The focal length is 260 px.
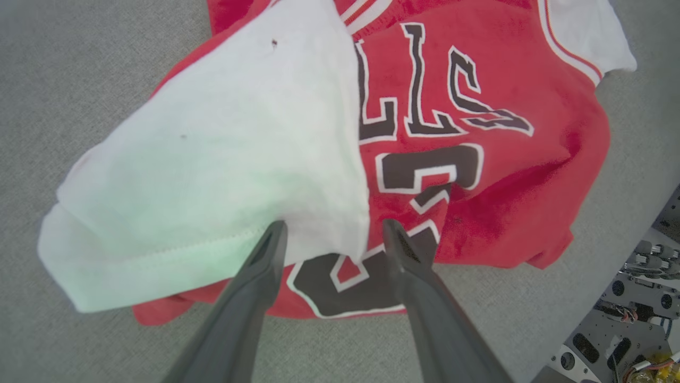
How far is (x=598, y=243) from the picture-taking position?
0.181 m

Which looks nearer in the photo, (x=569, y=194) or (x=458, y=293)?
(x=569, y=194)

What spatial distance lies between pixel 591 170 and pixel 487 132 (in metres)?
0.057

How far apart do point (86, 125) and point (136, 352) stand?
0.466ft

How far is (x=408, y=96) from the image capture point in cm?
12.7

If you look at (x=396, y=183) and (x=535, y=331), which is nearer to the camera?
(x=396, y=183)

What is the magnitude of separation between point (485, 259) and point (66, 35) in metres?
0.305

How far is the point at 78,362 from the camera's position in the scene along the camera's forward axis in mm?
141

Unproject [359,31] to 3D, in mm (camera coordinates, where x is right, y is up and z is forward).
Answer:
(13, 90, 152)

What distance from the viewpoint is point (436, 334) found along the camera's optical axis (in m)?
0.062

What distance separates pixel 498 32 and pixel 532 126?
7.4 centimetres

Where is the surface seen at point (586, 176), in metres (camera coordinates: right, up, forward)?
(0.119, 0.003, 0.120)

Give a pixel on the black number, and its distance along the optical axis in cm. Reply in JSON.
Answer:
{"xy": [423, 172], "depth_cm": 10.2}

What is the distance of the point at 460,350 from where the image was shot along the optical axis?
0.185ft

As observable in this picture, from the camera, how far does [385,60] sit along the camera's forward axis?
12.3 cm

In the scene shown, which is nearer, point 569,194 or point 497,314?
point 569,194

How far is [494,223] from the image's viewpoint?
0.122 m

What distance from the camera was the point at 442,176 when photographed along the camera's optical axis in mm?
102

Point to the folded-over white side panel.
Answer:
(229, 148)
